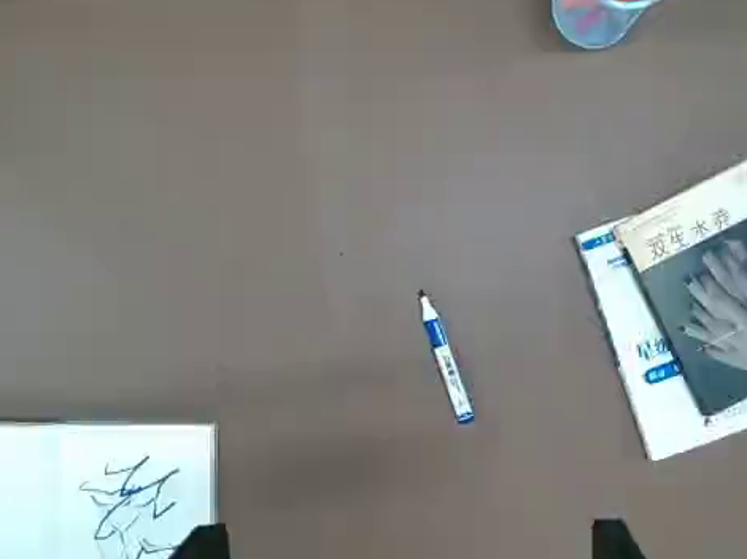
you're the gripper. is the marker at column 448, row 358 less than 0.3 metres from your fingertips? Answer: No
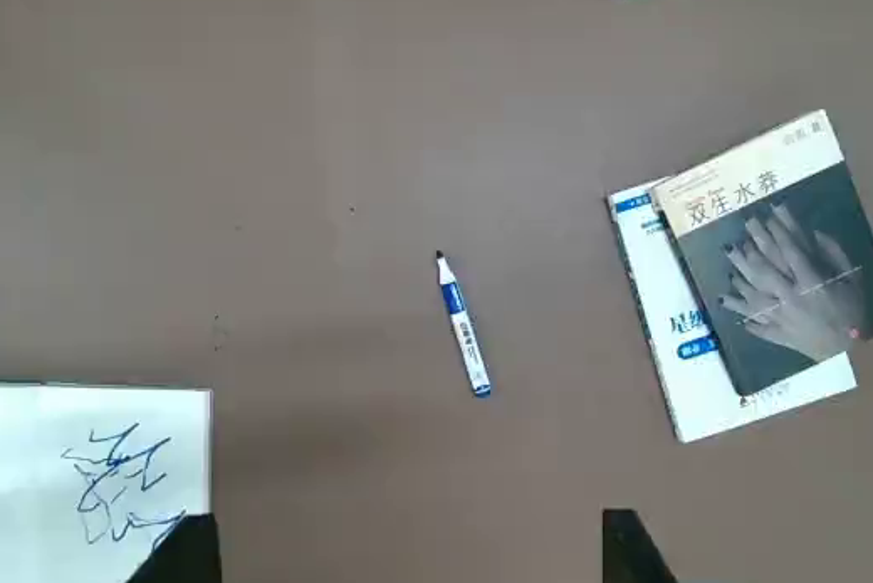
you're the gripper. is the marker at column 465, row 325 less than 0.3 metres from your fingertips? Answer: No
